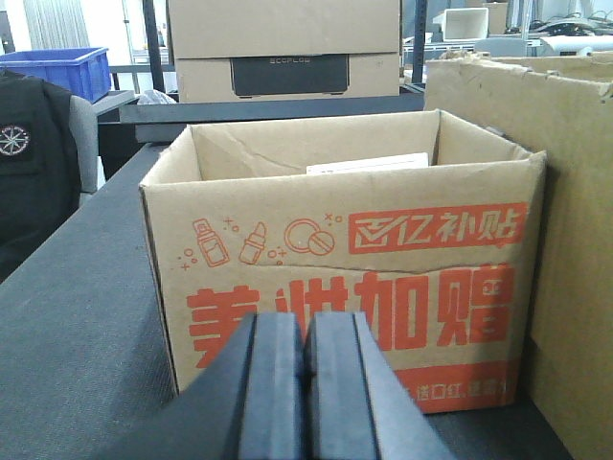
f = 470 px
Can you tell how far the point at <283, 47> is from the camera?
Approximately 994 mm
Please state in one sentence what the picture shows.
The picture shows an open cardboard carton with red Chinese printing on a dark surface, viewed from behind a pair of dark gripper fingers and surrounded by other cartons and items.
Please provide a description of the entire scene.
An open brown cardboard carton printed with red Chinese characters and small icons stands on a dark surface, with a pale item visible inside it. Another cardboard carton stands along the right edge, while a dark bag with a round emblem is at the left and a further carton and a blue basket appear in the background. Two dark gripper fingers extend upward from the bottom of the view.
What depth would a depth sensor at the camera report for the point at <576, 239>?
Approximately 248 mm
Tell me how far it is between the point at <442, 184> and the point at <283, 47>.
Approximately 819 mm
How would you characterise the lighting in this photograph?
Bright and fairly even.
